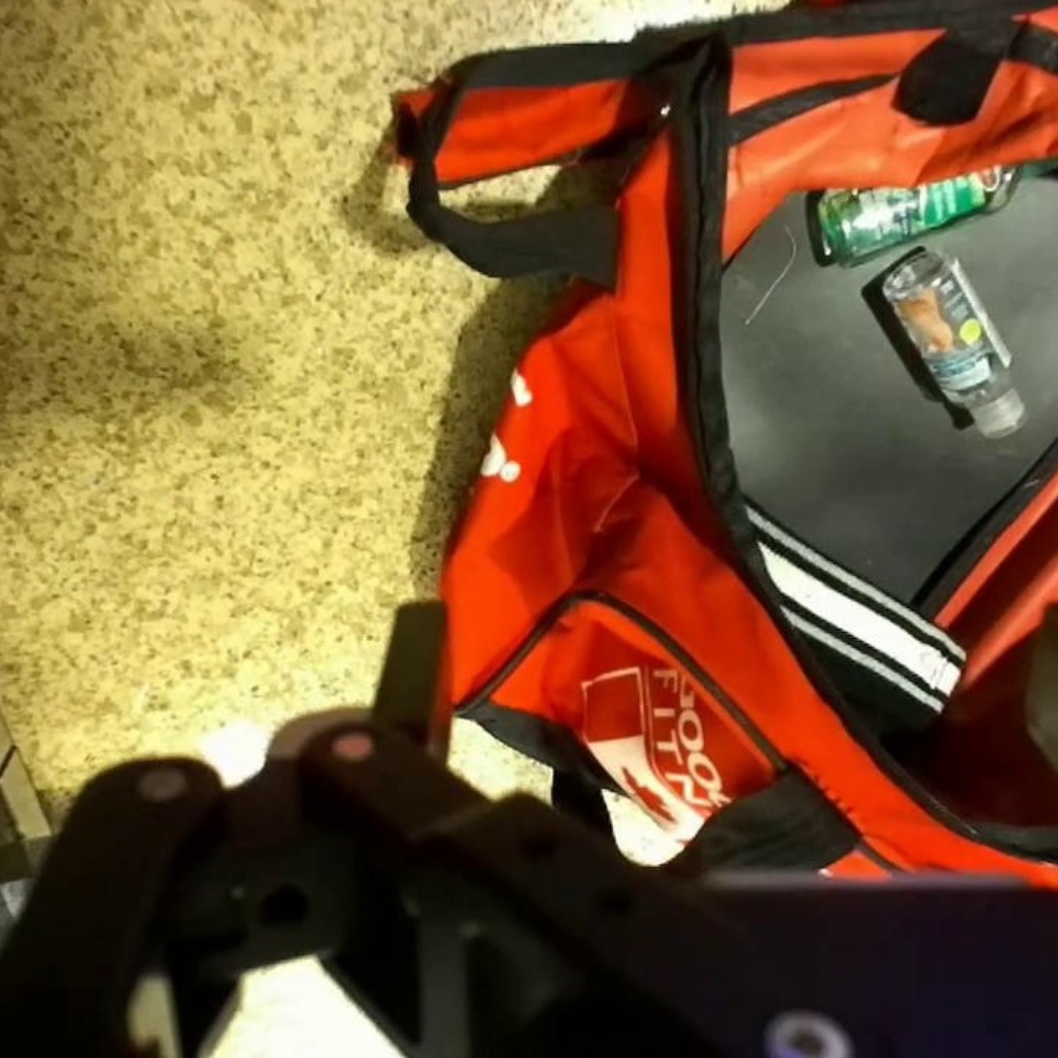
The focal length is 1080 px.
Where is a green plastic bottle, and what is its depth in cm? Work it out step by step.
Location: (905, 218)
Opposite edges: (810, 232), (1000, 207)
Size in the image = sqrt((1000 - 810)^2 + (232 - 207)^2) = 192 px
Real size ≈ 8.7 cm
Depth = focal length * real size / size in the image = 1080 * 8.7 / 192 = 48.9 cm
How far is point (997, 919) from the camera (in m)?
0.09
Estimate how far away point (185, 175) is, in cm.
45.9
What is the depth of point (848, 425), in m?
0.55
